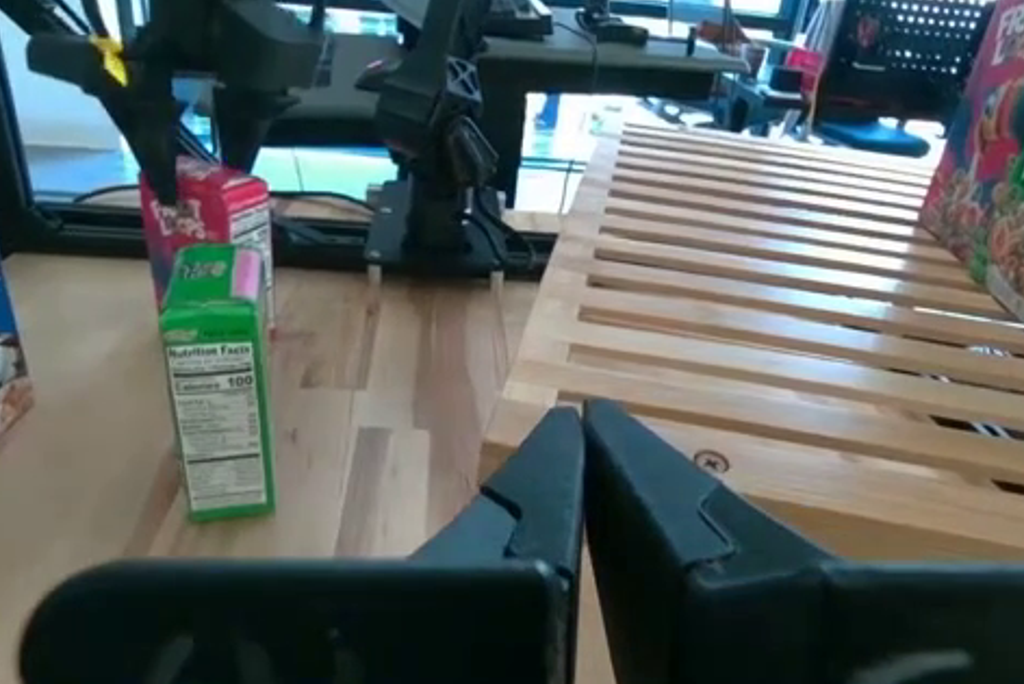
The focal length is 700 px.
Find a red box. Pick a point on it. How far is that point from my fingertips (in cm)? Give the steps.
Where the fingertips would meet: pixel (585, 424), depth ≈ 10.9 cm
Red box: pixel (218, 216), depth ≈ 44.5 cm
Ahead = object depth - fingertip depth = 44.5 - 10.9 = 33.6 cm
Right of the fingertips ≈ -20.1 cm
Down from the fingertips ≈ -7.5 cm
Total distance = √(ahead² + right² + down²) = √(33.6² + (-20.1)² + (-7.5)²) = 39.9 cm
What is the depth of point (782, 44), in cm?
264.4
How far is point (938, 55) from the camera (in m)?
2.129
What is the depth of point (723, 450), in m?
0.183
